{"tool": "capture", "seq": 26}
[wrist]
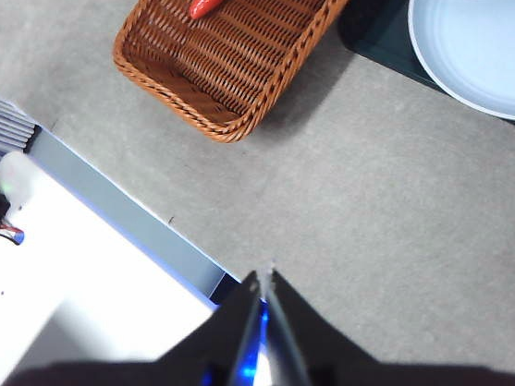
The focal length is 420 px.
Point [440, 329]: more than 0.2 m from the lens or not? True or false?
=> True
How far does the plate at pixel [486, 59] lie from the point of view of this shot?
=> 0.344 m
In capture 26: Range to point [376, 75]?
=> 0.384 m
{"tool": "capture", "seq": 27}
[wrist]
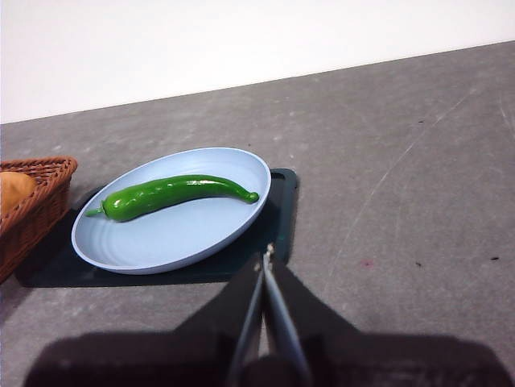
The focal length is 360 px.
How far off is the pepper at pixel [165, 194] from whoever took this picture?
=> 0.386 m
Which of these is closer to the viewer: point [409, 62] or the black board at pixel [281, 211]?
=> The black board at pixel [281, 211]
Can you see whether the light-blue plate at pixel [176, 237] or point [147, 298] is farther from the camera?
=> The light-blue plate at pixel [176, 237]
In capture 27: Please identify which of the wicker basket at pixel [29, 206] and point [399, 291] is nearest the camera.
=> Point [399, 291]
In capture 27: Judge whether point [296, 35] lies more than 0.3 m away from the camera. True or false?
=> True
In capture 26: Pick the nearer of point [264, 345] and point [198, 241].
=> Point [264, 345]
